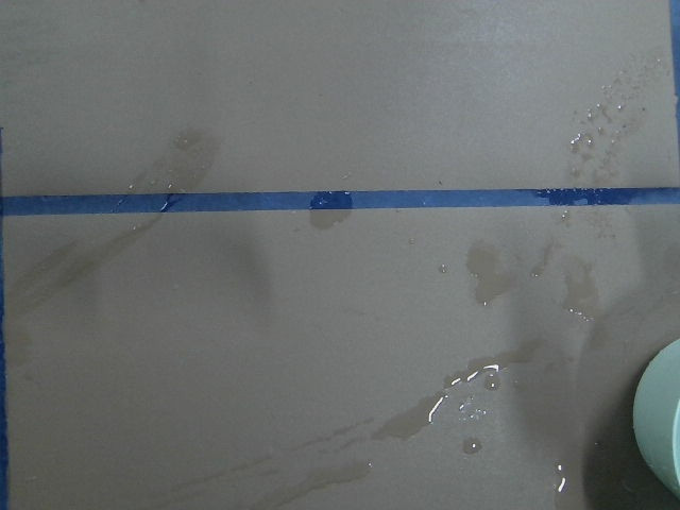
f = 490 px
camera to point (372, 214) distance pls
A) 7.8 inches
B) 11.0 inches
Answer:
B
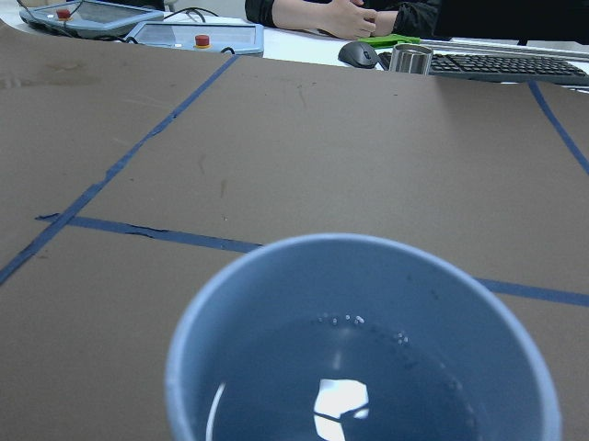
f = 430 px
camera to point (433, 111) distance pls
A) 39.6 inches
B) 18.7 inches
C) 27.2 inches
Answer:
B
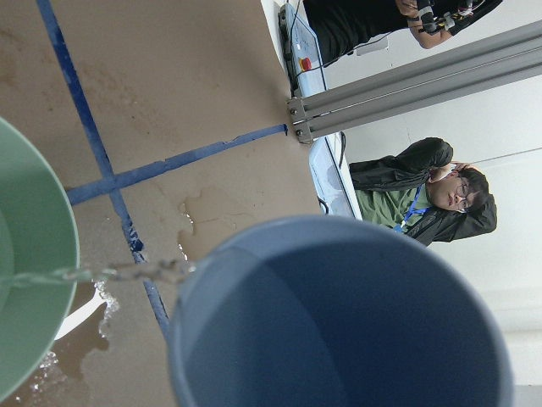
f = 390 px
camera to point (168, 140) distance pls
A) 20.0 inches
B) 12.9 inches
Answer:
B
